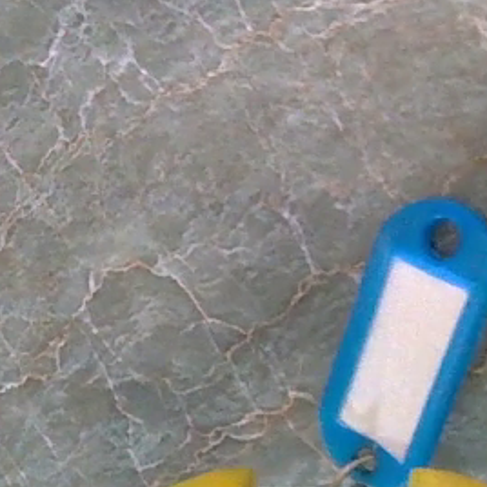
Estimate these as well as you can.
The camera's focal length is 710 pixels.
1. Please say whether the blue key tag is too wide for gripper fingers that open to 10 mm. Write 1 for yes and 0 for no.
1
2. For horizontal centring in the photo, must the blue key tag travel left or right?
Left
